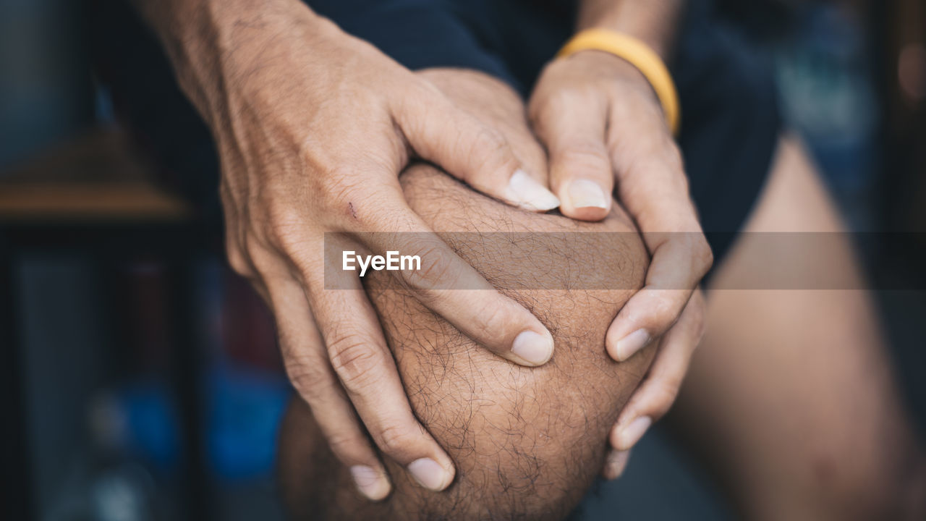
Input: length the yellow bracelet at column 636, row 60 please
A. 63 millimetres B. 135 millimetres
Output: A
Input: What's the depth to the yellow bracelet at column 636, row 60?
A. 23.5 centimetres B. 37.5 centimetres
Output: B
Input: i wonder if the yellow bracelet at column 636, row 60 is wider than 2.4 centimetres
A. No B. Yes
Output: A
